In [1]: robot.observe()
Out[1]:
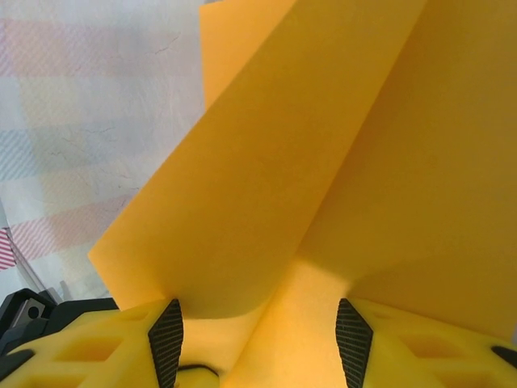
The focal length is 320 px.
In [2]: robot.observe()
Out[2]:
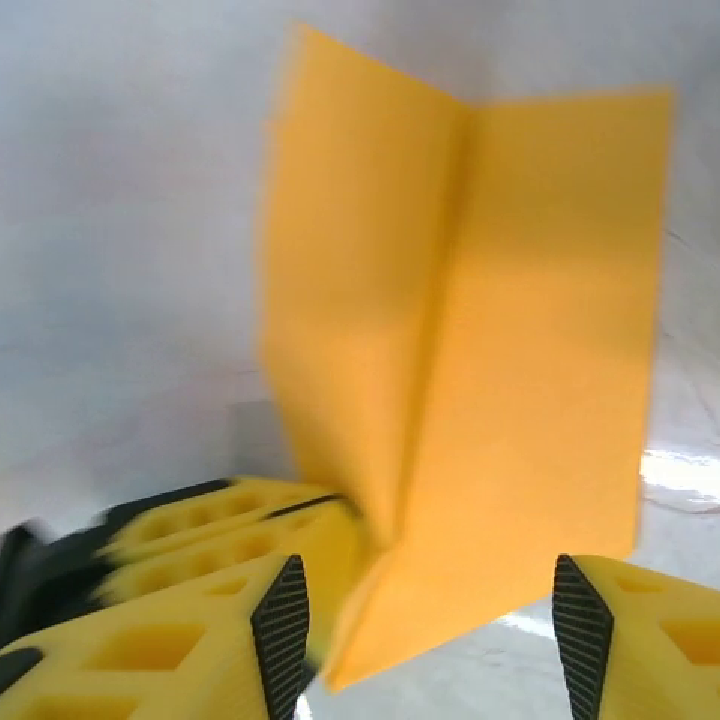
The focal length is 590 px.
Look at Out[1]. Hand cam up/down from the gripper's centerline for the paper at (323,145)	Up.
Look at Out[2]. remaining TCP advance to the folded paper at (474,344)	6 centimeters.
